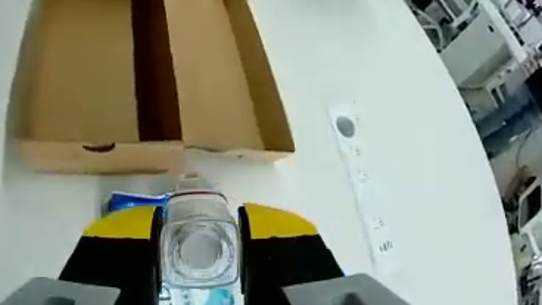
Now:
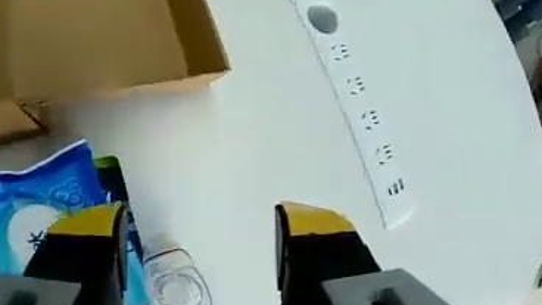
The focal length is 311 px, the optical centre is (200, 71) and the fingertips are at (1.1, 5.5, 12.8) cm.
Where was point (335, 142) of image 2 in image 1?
[345, 210]
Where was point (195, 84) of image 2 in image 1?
[269, 158]
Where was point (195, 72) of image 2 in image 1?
[269, 149]
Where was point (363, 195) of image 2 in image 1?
[360, 247]
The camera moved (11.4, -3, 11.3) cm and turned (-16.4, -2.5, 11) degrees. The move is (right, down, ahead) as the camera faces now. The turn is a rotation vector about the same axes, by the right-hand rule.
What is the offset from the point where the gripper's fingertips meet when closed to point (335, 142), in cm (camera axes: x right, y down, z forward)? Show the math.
Match in image 1: (345, 210)
Lens distortion: too large to triangulate
Estimated depth: about 28.4 cm
Right of the camera: about 13.4 cm
Down from the camera: about 7.1 cm
From the fingertips = (right, down, depth) - fingertips = (13.4, 7.1, 28.4) - (1.1, 5.5, 12.8) = (12.3, 1.6, 15.6) cm
Would the fingertips close on that exact spot? no
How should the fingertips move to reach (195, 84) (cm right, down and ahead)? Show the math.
Match in image 1: (269, 158)
Lens distortion: too large to triangulate
Estimated depth: about 24.9 cm
Right of the camera = (x - centre x) * depth / focal length = (195 - 200) * 24.9 / 311 = -0.4 cm
Down from the camera = (y - centre y) * depth / focal length = (84 - 71) * 24.9 / 311 = 1.0 cm
From the fingertips = (right, down, depth) - fingertips = (-0.4, 1.0, 24.9) - (1.1, 5.5, 12.8) = (-1.5, -4.5, 12.1) cm
Would the fingertips close on that exact spot? no
